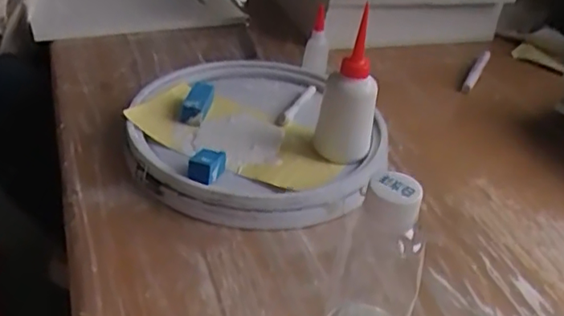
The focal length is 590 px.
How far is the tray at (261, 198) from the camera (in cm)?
68.2
